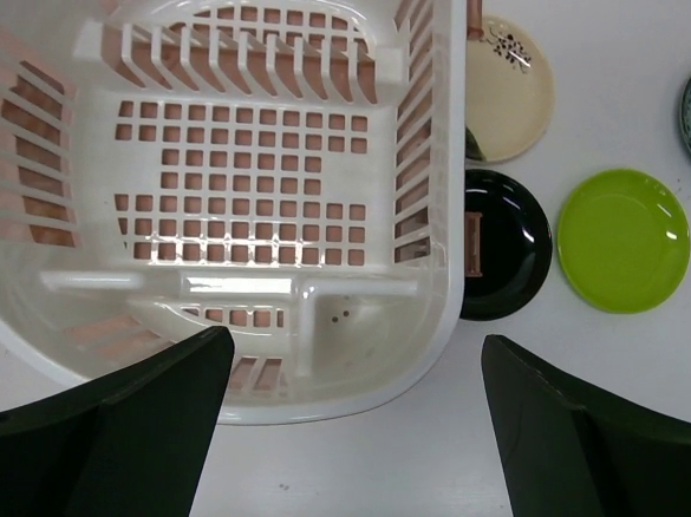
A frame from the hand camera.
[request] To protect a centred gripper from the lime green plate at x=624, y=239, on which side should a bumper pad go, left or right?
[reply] Right
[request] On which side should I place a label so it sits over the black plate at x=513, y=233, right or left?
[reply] Right
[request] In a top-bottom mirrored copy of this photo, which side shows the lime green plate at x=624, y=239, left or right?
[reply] Right
